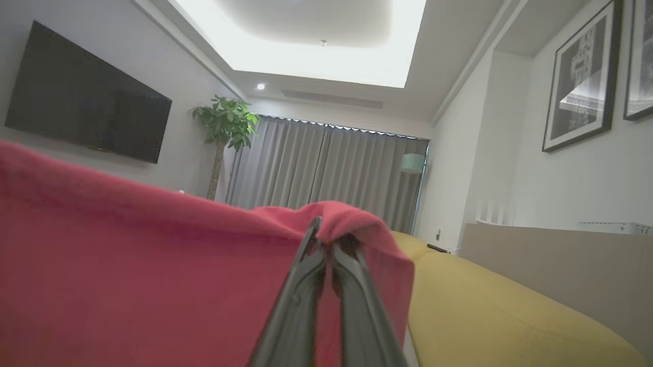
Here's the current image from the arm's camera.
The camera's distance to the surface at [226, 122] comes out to 10.4 feet.
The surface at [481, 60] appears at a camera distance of 6.5 feet.
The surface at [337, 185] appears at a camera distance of 12.3 feet.
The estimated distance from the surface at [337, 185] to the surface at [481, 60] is 7.4 feet.
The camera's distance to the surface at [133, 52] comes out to 7.2 feet.
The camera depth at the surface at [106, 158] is 7.1 feet.
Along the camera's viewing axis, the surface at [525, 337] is 1.6 feet out.
